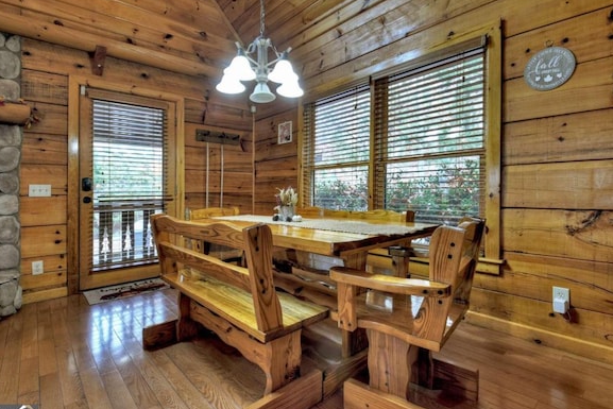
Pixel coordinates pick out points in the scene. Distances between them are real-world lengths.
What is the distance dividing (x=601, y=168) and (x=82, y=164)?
410 cm

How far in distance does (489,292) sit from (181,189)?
3232 millimetres

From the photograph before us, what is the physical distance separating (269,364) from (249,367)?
0.54 meters

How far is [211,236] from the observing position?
1.47 m

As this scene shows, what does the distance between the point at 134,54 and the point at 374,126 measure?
2.53 meters

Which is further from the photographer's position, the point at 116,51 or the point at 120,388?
the point at 116,51

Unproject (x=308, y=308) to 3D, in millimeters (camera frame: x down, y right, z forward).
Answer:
(501, 11, 1576)

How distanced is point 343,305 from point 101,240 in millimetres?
3025

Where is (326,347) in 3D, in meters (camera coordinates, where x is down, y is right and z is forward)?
(0.90, 0.13, 2.05)

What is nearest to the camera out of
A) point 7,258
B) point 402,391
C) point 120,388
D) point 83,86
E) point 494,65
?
point 402,391

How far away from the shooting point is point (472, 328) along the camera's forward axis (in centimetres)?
232

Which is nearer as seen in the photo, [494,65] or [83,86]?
[494,65]

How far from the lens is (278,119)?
13.1 feet

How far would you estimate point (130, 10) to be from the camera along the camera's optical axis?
323 centimetres

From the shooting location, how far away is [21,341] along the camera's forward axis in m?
2.16

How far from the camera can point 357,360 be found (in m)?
1.72

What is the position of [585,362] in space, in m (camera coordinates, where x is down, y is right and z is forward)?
(0.90, 1.59, 1.85)

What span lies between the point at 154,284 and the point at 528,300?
331cm

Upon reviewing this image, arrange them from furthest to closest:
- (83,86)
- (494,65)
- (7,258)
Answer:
(83,86)
(7,258)
(494,65)

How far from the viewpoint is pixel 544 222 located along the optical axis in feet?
6.68

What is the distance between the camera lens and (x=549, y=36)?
1.97 m

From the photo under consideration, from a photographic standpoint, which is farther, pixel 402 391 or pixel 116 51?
pixel 116 51

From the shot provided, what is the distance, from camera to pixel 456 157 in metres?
2.42
